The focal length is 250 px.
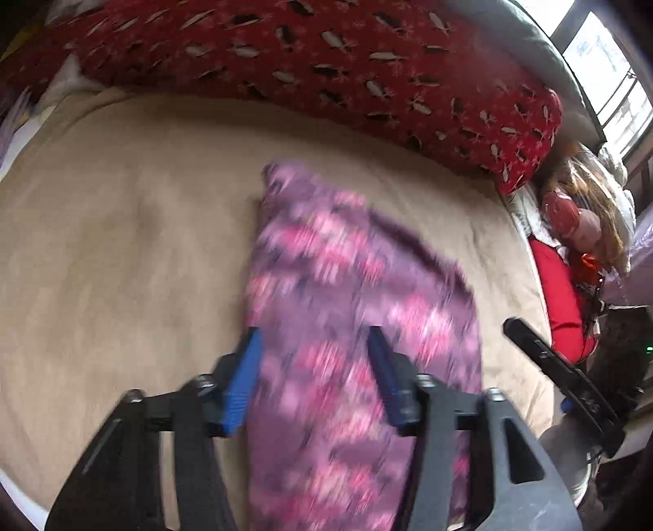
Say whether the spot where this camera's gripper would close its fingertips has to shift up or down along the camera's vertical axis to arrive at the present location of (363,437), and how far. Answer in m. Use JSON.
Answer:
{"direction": "down", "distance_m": 0.074}

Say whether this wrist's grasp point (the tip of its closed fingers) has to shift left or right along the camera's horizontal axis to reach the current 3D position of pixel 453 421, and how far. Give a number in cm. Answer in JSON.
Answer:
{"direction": "right", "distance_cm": 3.9}

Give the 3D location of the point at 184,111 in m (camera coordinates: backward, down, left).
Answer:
(-0.259, -0.215, 0.182)

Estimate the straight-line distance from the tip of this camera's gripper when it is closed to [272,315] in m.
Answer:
0.03

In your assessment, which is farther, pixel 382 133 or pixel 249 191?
pixel 382 133

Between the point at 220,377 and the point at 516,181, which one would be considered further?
the point at 516,181

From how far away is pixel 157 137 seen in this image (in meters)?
0.22

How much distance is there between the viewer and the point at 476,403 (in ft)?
0.21

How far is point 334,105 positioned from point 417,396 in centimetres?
38.9

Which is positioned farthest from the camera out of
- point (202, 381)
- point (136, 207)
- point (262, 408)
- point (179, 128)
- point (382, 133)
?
point (382, 133)

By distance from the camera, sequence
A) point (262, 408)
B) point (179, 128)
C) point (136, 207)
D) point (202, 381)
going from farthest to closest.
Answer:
point (179, 128)
point (136, 207)
point (262, 408)
point (202, 381)

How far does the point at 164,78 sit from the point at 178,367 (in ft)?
1.29

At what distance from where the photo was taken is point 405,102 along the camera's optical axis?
0.31m

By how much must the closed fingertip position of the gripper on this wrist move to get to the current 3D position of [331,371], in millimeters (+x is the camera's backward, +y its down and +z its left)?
(-11, 27, -9)

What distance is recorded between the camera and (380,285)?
176mm

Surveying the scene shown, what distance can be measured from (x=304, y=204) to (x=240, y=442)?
0.586ft

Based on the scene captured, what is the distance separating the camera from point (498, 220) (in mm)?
379

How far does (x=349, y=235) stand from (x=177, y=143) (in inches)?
8.57

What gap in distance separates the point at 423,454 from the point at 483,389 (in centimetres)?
25.6

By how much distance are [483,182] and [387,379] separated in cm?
52.4

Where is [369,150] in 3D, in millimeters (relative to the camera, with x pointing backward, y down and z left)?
(-341, -177, -78)

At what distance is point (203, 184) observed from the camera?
0.688ft

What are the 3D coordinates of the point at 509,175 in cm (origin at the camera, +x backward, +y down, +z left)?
(-41.2, -20.8, -43.1)

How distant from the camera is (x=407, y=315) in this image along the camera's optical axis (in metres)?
0.18

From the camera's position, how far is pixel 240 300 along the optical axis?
177 millimetres

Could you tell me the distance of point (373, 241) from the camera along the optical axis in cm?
19.0

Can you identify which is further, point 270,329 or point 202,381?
point 270,329
